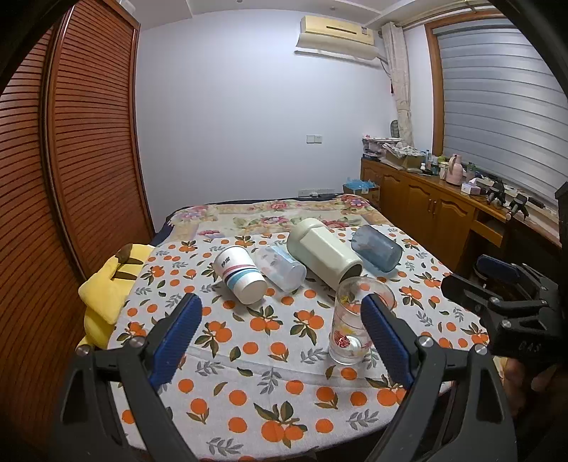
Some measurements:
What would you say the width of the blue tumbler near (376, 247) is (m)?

0.065 meters.

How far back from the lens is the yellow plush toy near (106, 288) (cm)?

42.9 centimeters.

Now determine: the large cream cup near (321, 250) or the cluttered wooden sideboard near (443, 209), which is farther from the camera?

The cluttered wooden sideboard.

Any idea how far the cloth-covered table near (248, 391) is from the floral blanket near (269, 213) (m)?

1.236 meters.

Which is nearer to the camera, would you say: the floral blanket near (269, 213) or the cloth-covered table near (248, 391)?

The cloth-covered table.

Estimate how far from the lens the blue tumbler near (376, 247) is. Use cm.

40.5 centimeters.

